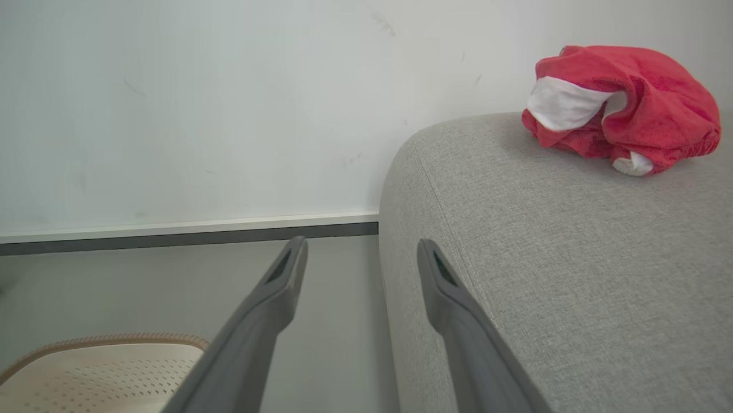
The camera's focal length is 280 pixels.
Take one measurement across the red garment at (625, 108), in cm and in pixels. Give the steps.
Actual size ≈ 9.0 cm
Opposite edges: (611, 158), (643, 49)
Size in the image = sqrt((643 - 611)^2 + (158 - 49)^2) = 114 px
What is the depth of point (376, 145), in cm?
53.9
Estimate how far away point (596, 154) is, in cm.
23.1
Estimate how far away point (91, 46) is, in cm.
39.9
